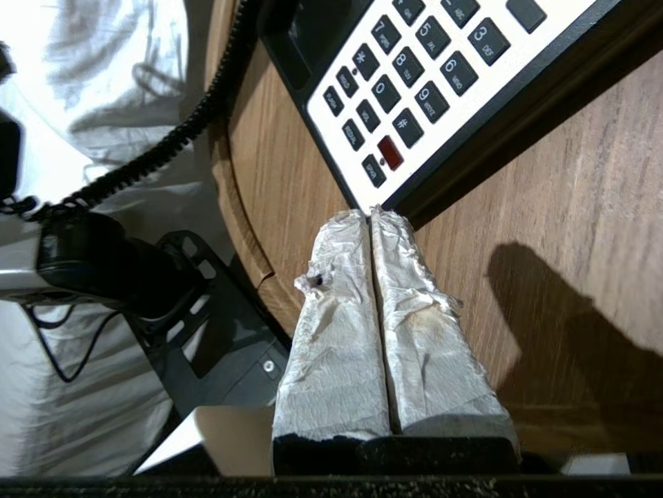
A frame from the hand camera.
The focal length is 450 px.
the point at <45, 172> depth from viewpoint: 633 millimetres
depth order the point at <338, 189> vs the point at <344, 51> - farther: The point at <338, 189>
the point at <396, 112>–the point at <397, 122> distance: 5 millimetres
